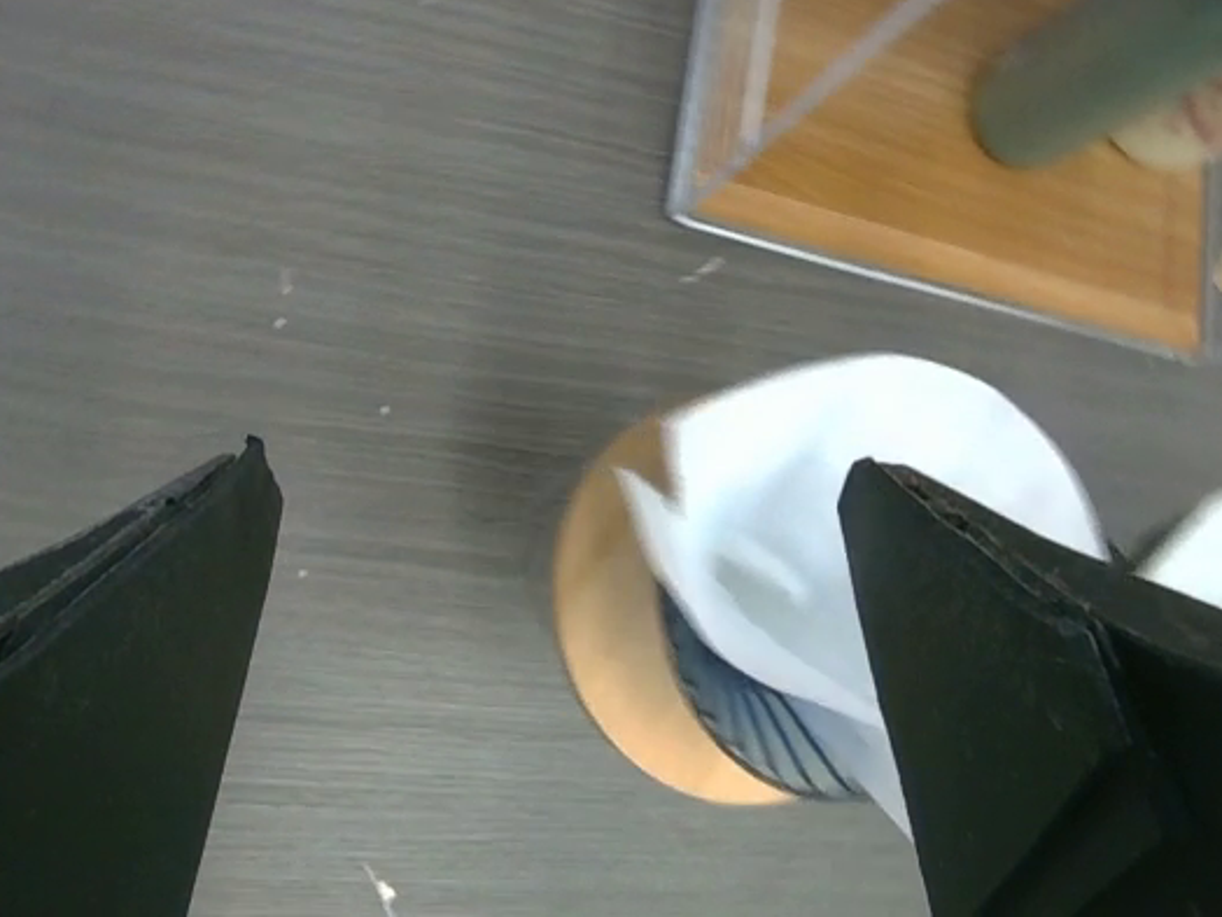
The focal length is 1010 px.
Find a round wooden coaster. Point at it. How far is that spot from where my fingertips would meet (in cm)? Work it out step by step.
Where the fingertips would meet: at (563, 484), depth ≈ 14.9 cm
Round wooden coaster: at (623, 682), depth ≈ 28.1 cm
Forward = object depth - fingertip depth = 28.1 - 14.9 = 13.2 cm
Right of the fingertips ≈ 1.4 cm
Down from the fingertips ≈ 7.2 cm
Total distance = √(forward² + right² + down²) = √(13.2² + 1.4² + 7.2²) = 15.1 cm
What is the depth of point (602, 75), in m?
0.476
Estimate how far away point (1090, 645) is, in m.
0.081
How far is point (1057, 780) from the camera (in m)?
0.086
